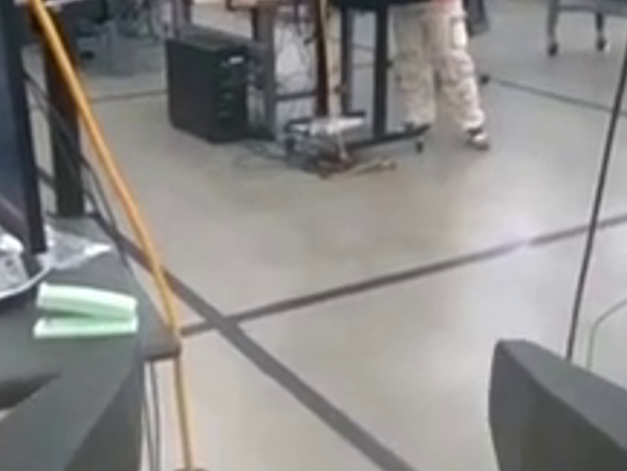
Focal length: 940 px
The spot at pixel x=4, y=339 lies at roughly 1.093 metres from the camera.
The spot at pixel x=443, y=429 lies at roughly 2.825 metres from the camera.
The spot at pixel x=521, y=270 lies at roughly 3.917 metres from the camera.
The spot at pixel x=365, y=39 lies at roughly 5.635 metres from the camera.
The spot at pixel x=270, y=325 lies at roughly 3.431 metres from the camera.
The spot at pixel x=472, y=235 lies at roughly 4.246 metres from the camera.
